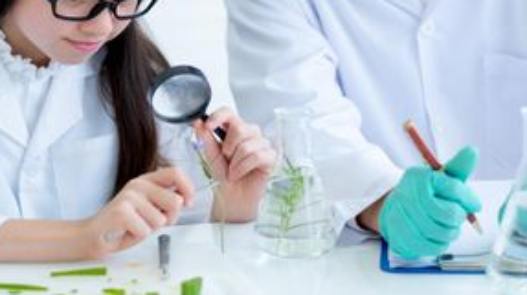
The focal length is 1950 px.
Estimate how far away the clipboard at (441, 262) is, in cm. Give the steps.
Opposite edges: (379, 255), (487, 269)
Actual span ≈ 10.1 cm
Span in pixels = √((487 - 379)² + (269 - 255)²) = 109 px
Distance from the camera = focal length · actual span / span in pixels = 1950 · 10.1 / 109 = 180.7 cm
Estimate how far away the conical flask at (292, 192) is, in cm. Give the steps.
Opposite edges: (302, 113), (278, 257)
Actual span ≈ 13.9 cm
Span in pixels = √((302 - 278)² + (257 - 113)²) = 146 px
Distance from the camera = focal length · actual span / span in pixels = 1950 · 13.9 / 146 = 185.7 cm
